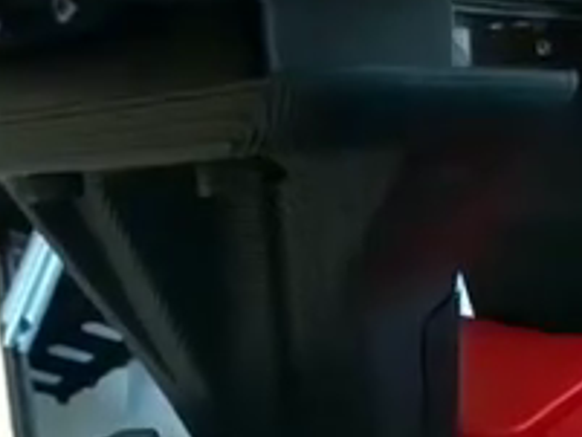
**Question:** Estimate the distance from the camera to the point at (374, 345).
**Answer:** 79 mm

**Question:** Estimate the distance from the camera to the point at (467, 105).
**Answer:** 69 mm

**Question:** Estimate the distance from the camera to the point at (186, 325).
**Answer:** 91 mm

**Question:** Estimate the distance from the camera to the point at (319, 331).
**Answer:** 79 mm

**Question:** Estimate the distance from the camera to the point at (453, 400).
**Answer:** 88 mm

**Question:** Estimate the distance from the camera to the point at (540, 290).
**Answer:** 138 mm

**Question:** Does the point at (270, 212) fall at a range of less than 200 mm from the camera? Write 1 for yes and 0 for no.
**Answer:** 1

**Question:** distance from the point at (319, 331) to the point at (270, 212)?
**Answer:** 11 mm

